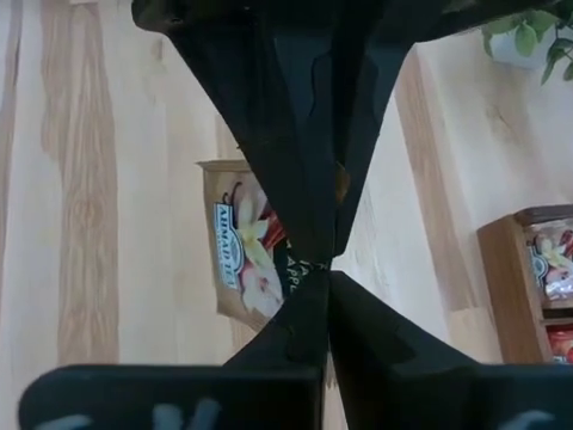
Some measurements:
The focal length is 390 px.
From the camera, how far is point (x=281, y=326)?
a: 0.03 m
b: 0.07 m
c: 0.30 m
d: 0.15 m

b

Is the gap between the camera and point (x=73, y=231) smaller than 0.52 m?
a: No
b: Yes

b

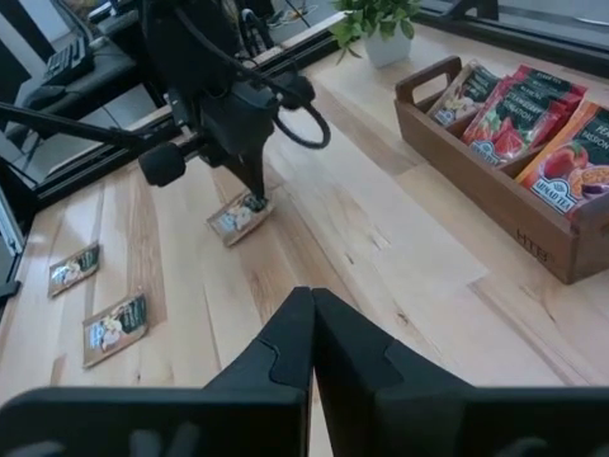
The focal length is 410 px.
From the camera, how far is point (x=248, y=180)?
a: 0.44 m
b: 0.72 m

a

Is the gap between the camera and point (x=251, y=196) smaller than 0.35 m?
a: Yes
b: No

b

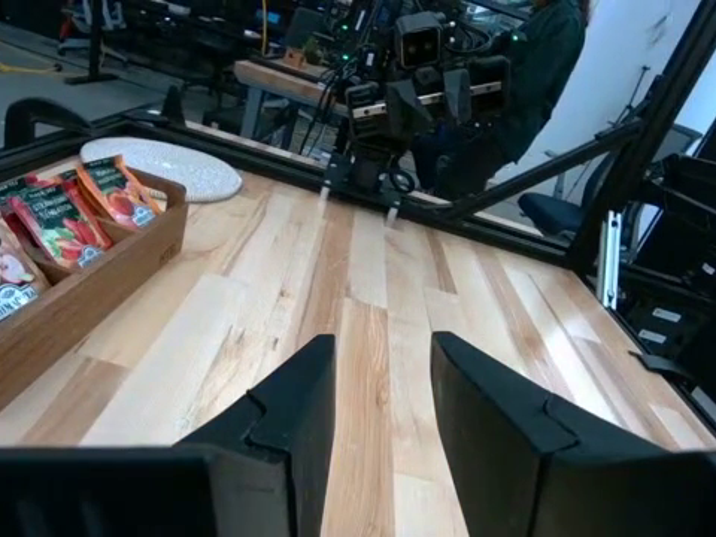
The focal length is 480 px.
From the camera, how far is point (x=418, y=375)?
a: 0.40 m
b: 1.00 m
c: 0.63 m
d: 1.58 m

a

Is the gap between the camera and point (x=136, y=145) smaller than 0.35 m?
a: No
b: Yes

a

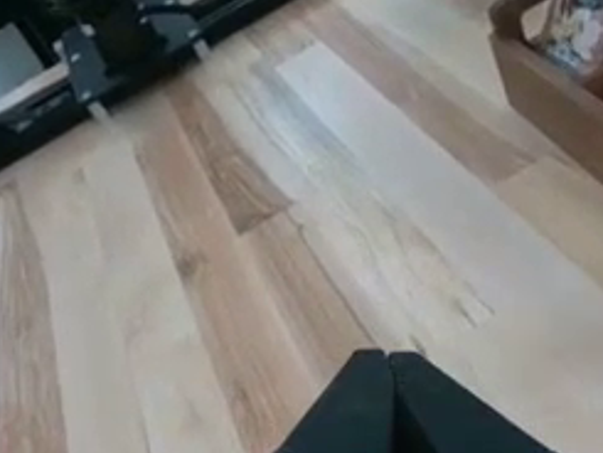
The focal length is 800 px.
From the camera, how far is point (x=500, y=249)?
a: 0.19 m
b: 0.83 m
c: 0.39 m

c

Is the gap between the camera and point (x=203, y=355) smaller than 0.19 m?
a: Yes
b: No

b

